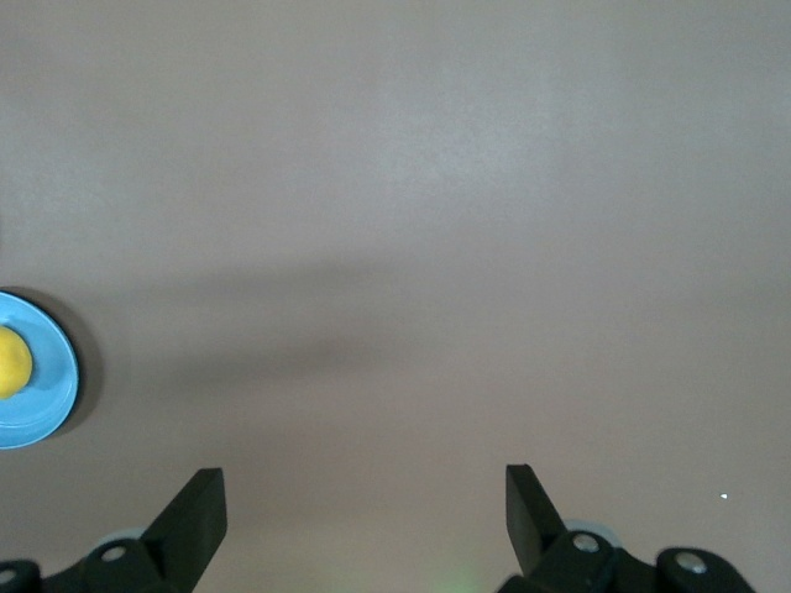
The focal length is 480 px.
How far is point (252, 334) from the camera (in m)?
0.581
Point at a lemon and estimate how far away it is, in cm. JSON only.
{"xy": [10, 363], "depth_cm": 53.0}
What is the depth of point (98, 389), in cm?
59.1
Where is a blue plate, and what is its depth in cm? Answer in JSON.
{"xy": [50, 409], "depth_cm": 58.1}
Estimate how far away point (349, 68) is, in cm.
52.6
